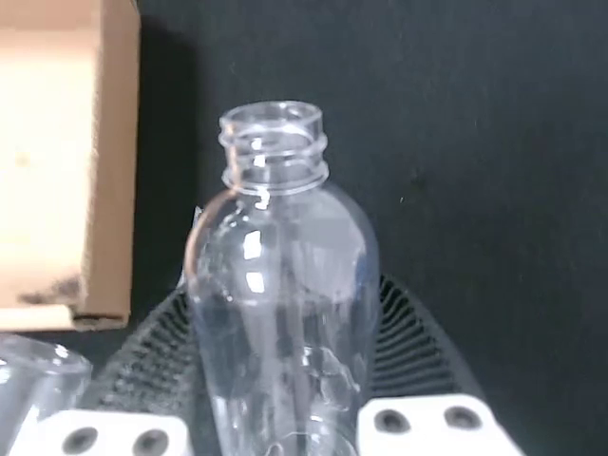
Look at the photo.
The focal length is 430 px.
[request] Would the uncapped bottle at (281, 284) be farther from the viewpoint than the spot at (582, 313)?
[reply] no
[request] What distance separates the spot at (459, 169) from the camera?
[reply] about 199 mm
[request] The spot at (70, 239) — depth?
[reply] about 193 mm
[request] Which one's nearer, the spot at (390, 434) or the spot at (545, 212)?
[reply] the spot at (390, 434)
[request] Who's farther from the camera here, the spot at (564, 43) or the spot at (493, 364)?
[reply] the spot at (564, 43)
[request] The spot at (493, 364) is how far from the uncapped bottle at (281, 284)?
[reply] about 117 mm
